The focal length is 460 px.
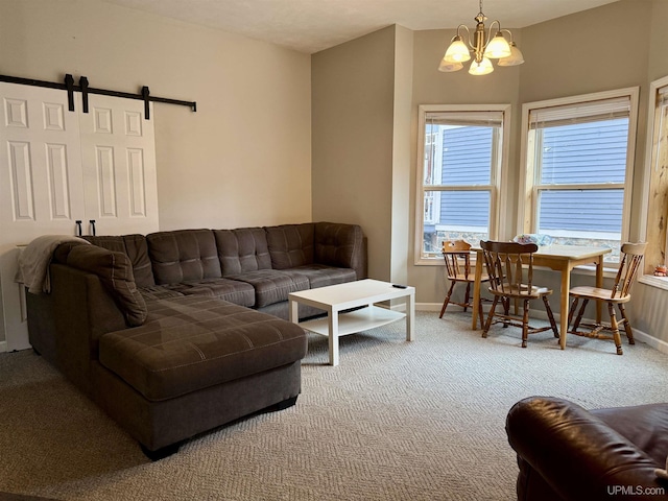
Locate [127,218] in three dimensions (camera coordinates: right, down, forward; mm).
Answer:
(-1774, -274, 3943)

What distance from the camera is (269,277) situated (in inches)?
158

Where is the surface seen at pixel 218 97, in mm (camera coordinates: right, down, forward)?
(-1134, -1503, 4504)

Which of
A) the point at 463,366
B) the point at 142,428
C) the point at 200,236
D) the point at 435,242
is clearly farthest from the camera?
the point at 435,242

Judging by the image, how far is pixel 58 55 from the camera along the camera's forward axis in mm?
3533

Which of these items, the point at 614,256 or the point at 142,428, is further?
the point at 614,256

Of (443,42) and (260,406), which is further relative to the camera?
(443,42)

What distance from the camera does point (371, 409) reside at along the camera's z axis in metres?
2.56

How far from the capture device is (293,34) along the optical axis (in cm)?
460

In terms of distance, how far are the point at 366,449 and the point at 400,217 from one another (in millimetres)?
2859

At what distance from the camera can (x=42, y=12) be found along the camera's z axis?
3430 mm

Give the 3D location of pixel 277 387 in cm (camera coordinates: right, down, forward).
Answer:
(-30, 74, 246)

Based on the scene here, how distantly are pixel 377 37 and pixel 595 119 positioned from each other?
218 centimetres

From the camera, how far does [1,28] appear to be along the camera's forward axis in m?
3.29

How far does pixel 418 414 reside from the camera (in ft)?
8.20

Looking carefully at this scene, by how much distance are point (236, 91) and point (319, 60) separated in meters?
1.11

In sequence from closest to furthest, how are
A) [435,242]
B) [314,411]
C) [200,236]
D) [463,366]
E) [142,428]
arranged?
[142,428] → [314,411] → [463,366] → [200,236] → [435,242]

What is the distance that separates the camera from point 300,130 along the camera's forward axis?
17.2 ft

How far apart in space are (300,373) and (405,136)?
2.88m

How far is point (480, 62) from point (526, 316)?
198cm

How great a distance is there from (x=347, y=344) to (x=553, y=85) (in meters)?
3.09

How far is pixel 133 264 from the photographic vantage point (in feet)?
12.0

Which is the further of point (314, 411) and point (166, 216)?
point (166, 216)
